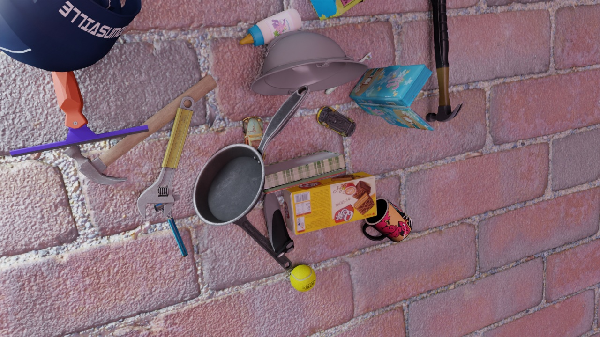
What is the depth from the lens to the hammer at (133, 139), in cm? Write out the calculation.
Edges: (72, 158), (216, 83)
True span across the view ≈ 34.1 cm
Span in pixels = sqrt((216 - 72)^2 + (158 - 83)^2) = 162 px
Focal length ≈ 430 px
Depth = focal length * true span / span in pixels = 430 * 34.1 / 162 = 90.5 cm
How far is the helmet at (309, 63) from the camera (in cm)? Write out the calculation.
Edges: (252, 82), (367, 68)
True span across the view ≈ 25.3 cm
Span in pixels = sqrt((367 - 252)^2 + (82 - 68)^2) = 116 px
Depth = focal length * true span / span in pixels = 430 * 25.3 / 116 = 93.8 cm
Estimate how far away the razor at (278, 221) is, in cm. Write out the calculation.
Edges: (265, 194), (287, 252)
True span across the view ≈ 15.1 cm
Span in pixels = sqrt((287 - 265)^2 + (252 - 194)^2) = 62 px
Depth = focal length * true span / span in pixels = 430 * 15.1 / 62 = 104.7 cm
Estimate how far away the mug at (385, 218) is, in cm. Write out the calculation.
Edges: (366, 218), (403, 239)
True span across the view ≈ 11.3 cm
Span in pixels = sqrt((403 - 366)^2 + (239 - 218)^2) = 43 px
Depth = focal length * true span / span in pixels = 430 * 11.3 / 43 = 113.0 cm
